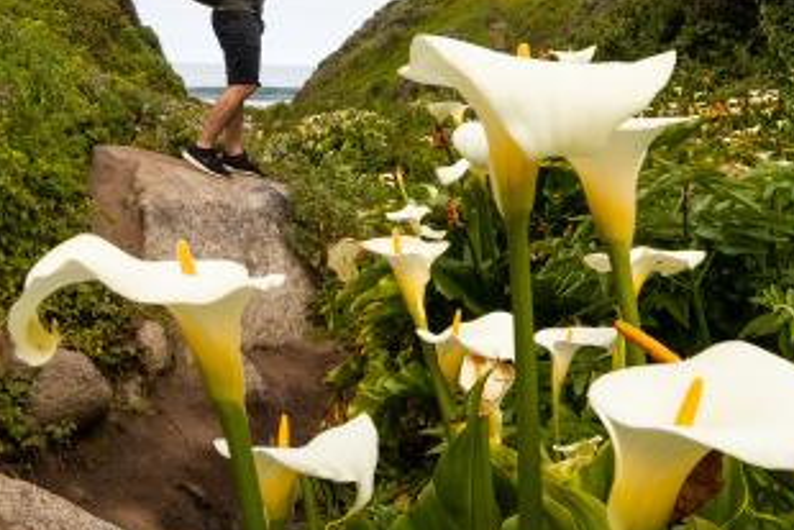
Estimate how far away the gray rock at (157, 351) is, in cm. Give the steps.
Edge pixels: (150, 318), (155, 376)
Physical size ≈ 29.4 cm
Size in pixels = √((155 − 150)² + (376 − 318)²) = 58 px
Focal length ≈ 960 px
Depth = focal length × physical size ÷ size in pixels = 960 × 29.4 ÷ 58 = 486.6 cm
